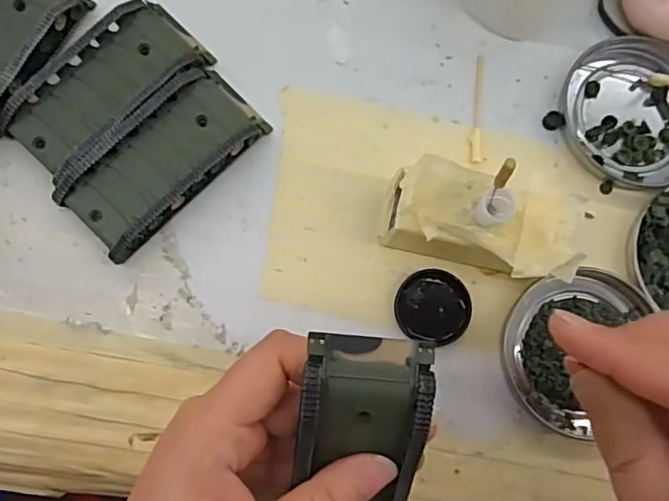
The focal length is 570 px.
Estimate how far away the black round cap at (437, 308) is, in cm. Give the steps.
Edges: (434, 268), (434, 347)
Physical span: about 3.8 cm
Span in pixels = 347 - 268 = 79 px
Depth = focal length * physical span / span in pixels = 570 * 3.8 / 79 = 27.4 cm
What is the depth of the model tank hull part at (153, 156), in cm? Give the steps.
Edges: (90, 230), (240, 97)
Physical span: about 9.5 cm
Span in pixels = sqrt((240 - 90)^2 + (230 - 97)^2) = 200 px
Depth = focal length * physical span / span in pixels = 570 * 9.5 / 200 = 27.1 cm
